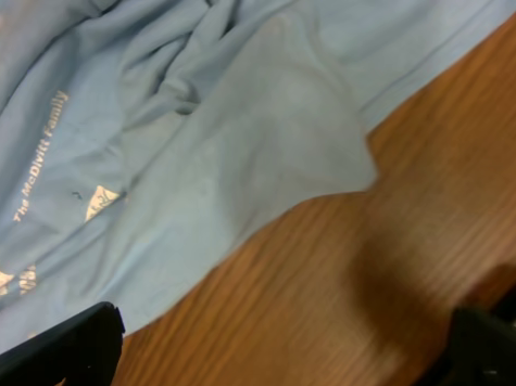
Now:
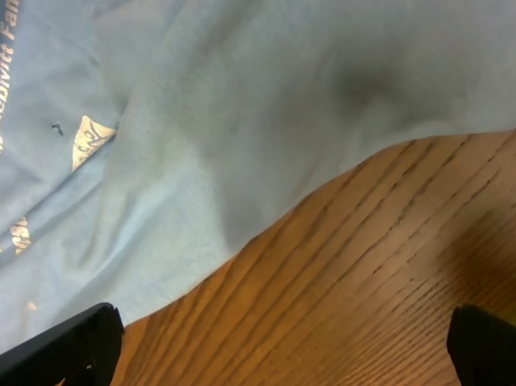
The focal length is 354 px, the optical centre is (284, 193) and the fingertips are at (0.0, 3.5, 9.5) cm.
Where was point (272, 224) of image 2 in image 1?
[227, 257]
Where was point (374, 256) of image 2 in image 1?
[298, 277]
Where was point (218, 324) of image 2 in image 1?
[186, 343]
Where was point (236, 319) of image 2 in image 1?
[200, 337]
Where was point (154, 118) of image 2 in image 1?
[155, 189]
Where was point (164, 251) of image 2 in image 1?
[151, 279]
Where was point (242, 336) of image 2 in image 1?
[205, 351]
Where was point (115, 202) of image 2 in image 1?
[120, 243]
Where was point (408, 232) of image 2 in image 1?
[319, 259]
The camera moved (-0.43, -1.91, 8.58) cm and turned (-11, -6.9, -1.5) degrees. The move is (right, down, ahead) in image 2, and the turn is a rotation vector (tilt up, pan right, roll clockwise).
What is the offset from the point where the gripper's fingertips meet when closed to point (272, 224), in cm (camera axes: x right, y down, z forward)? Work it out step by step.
In image 1: (227, 257)
Lens distortion: small
Without the rotation = (227, 257) rotated by (11, 6.9, 1.5) degrees = (270, 187)
Disparity in y = 187 - 224 = -37 px
Pixels from centre = 187 - 193 = -6 px
Depth = (focal length * move down - pixels from centre * move ahead) / disparity = (354 * (-1.91) - (-6) * 8.58) / (-37) = (-676.14 - (-51.48)) / (-37) = -624.66 / (-37) = 16.9 cm
Right of the camera = (x - centre x) * depth / focal length = (272 - 284) * 16.9 / 354 = -0.6 cm
Down from the camera = (y - centre y) * depth / focal length = (224 - 193) * 16.9 / 354 = 1.5 cm
Offset = (right, down, depth) - fingertips = (-0.6, 1.5, 16.9) - (0.0, 3.5, 9.5) = (-0.6, -2.0, 7.4) cm
Is that point where the fingertips would close? no
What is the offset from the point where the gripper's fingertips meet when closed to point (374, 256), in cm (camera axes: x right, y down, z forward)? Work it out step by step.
In image 1: (298, 277)
Lens distortion: small
Without the rotation = (298, 277) rotated by (11, 6.9, 1.5) degrees = (339, 209)
Disparity in y = 209 - 256 = -47 px
Pixels from centre = 209 - 193 = 16 px
Depth = (focal length * move down - pixels from centre * move ahead) / disparity = (354 * (-1.91) - 16 * 8.58) / (-47) = (-676.14 - 137.28) / (-47) = -813.42 / (-47) = 17.3 cm
Right of the camera = (x - centre x) * depth / focal length = (374 - 284) * 17.3 / 354 = 4.4 cm
Down from the camera = (y - centre y) * depth / focal length = (256 - 193) * 17.3 / 354 = 3.1 cm
Offset = (right, down, depth) - fingertips = (4.4, 3.1, 17.3) - (0.0, 3.5, 9.5) = (4.4, -0.4, 7.8) cm
Is that point where the fingertips would close? no
